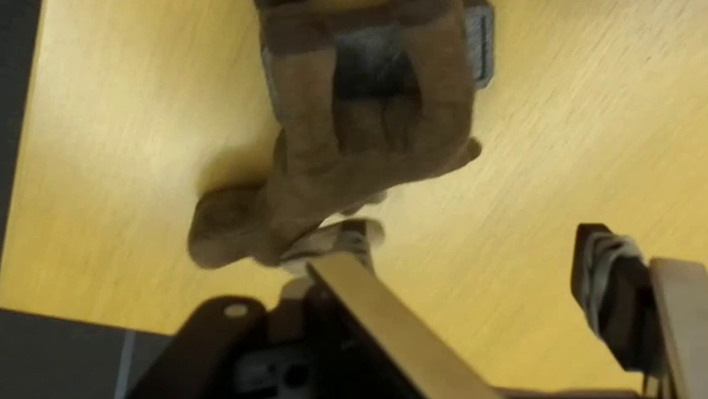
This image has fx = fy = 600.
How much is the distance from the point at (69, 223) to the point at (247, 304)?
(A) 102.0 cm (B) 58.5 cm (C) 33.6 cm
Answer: (C)
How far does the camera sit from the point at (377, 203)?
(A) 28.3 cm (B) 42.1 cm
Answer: (B)
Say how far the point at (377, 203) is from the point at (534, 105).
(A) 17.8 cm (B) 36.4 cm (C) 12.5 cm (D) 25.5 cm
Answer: (C)
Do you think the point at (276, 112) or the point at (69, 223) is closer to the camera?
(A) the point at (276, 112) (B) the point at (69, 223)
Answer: (A)
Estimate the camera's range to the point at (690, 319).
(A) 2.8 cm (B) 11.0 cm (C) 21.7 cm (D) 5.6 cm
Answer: (B)
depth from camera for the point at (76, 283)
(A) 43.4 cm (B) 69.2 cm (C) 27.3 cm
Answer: (A)
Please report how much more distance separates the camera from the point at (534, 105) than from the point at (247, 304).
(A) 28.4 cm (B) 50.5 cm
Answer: (A)
